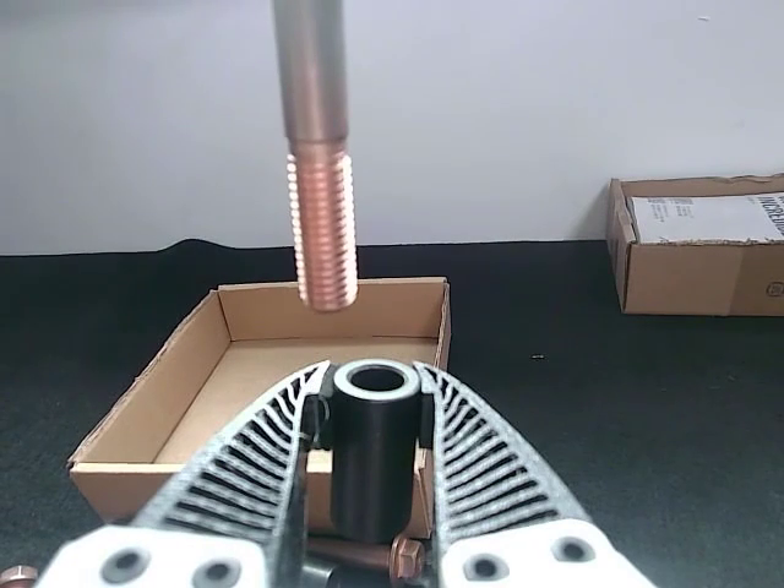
The black sleeve length? Roughly is fine. Don't use digits.

four centimetres

How much jaw opening does the black sleeve require? Roughly is fine. Don't use digits.

two centimetres

How far off is the loose bolt at (366, 559) from the black sleeve at (371, 459)? Roughly is fine. Don't use digits.

fourteen centimetres

For the black sleeve and the open cardboard box, which is farther from the camera?

the open cardboard box

What's the camera depth reading for the loose bolt? Roughly is fine. Don't use digits.

twenty-three centimetres

